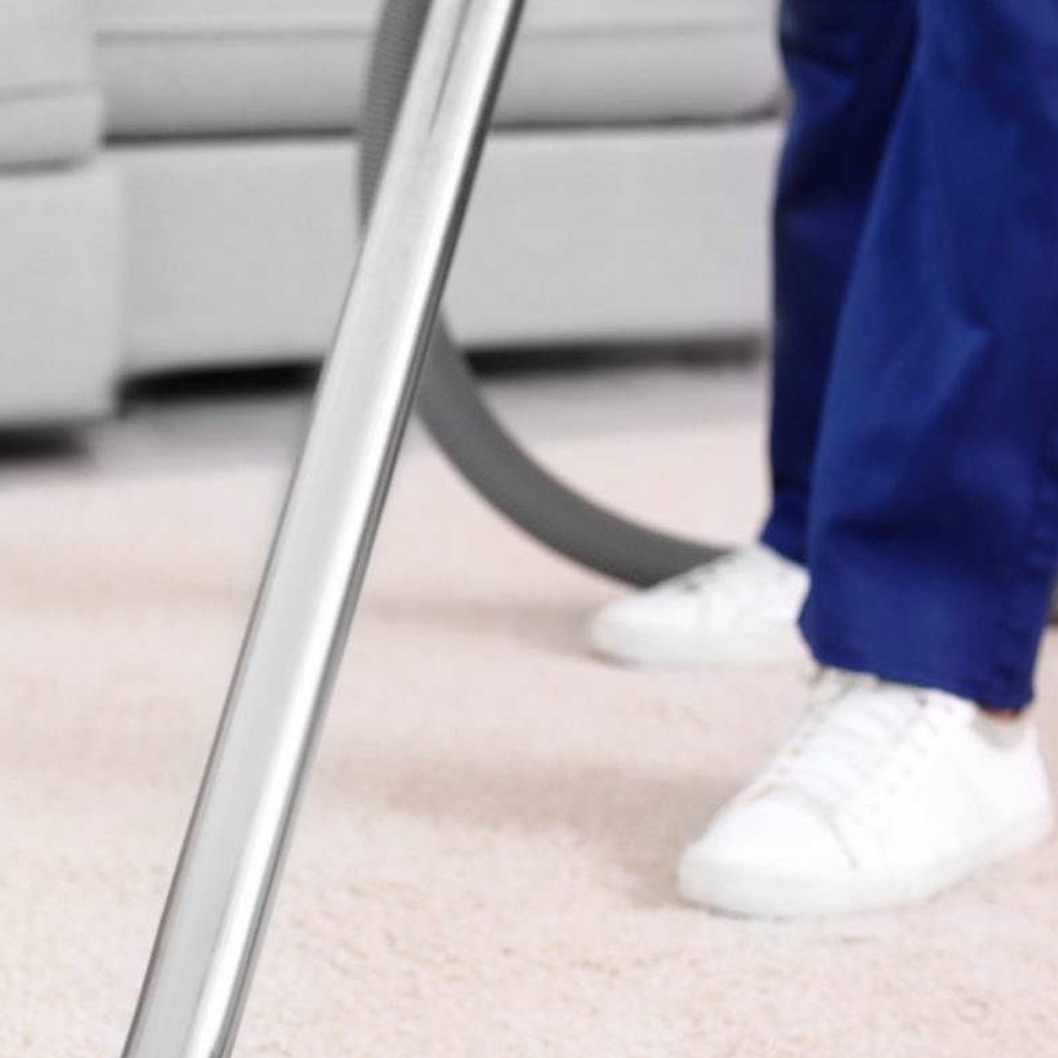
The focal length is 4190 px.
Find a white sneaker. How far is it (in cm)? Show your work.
Pixel: (871, 806)
Edge pixels: (675, 876), (1039, 743)
Size in the image = √((1039 − 675)² + (876 − 743)²) = 388 px
Real size ≈ 23.8 cm
Distance from the camera = focal length × real size / size in the image = 4190 × 23.8 / 388 = 257.0 cm
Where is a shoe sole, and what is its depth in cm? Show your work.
Pixel: (846, 890)
Edge pixels: (689, 903), (1050, 833)
Size in the image = √((1050 − 689)² + (903 − 833)²) = 368 px
Real size ≈ 22.3 cm
Distance from the camera = focal length × real size / size in the image = 4190 × 22.3 / 368 = 253.9 cm
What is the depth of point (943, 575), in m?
2.540
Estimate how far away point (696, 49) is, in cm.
462.9
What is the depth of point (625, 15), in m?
4.555
